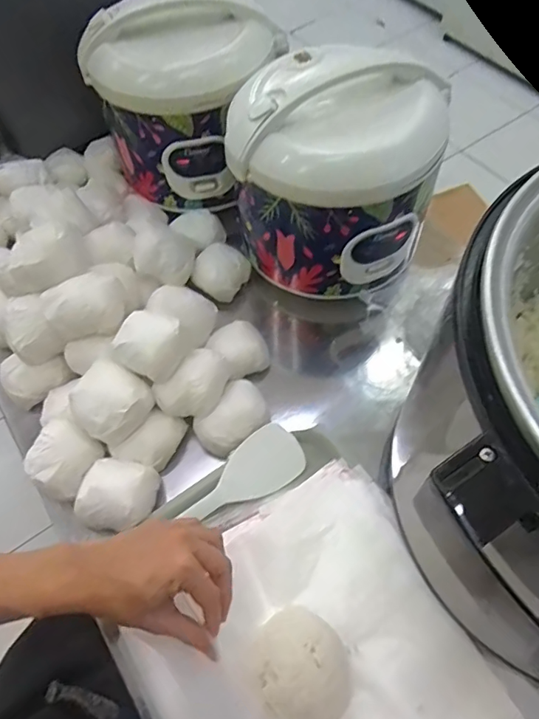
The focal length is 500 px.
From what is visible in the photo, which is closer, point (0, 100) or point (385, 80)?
point (385, 80)

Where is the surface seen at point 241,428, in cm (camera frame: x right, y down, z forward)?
(-3.2, 7.9, 57.3)

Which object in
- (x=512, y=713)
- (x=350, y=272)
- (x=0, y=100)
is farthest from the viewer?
(x=0, y=100)

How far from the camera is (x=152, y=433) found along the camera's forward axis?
57.6cm

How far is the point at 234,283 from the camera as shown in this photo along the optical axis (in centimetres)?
69.5

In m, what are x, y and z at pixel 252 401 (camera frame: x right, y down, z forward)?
(-0.019, 0.048, 0.571)

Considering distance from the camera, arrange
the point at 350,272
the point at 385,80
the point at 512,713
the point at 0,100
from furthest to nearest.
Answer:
1. the point at 0,100
2. the point at 350,272
3. the point at 385,80
4. the point at 512,713

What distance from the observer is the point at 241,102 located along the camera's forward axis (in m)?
0.551

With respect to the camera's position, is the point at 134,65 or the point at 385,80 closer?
the point at 385,80

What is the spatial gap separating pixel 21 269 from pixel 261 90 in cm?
33.7

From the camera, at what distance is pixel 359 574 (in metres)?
0.512

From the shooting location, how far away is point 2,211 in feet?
2.503

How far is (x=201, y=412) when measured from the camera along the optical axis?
55.9 cm

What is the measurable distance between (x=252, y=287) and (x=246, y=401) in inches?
9.43

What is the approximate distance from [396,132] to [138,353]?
0.361 metres

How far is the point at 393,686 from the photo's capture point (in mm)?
464

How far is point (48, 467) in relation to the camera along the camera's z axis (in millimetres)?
535

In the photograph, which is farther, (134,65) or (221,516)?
(134,65)

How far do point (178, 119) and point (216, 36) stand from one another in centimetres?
12.1

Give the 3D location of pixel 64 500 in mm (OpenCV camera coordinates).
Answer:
(-227, 156, 555)

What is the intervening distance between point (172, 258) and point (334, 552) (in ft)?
1.353

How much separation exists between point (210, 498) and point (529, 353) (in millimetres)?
360

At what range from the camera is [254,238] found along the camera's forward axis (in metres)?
0.636
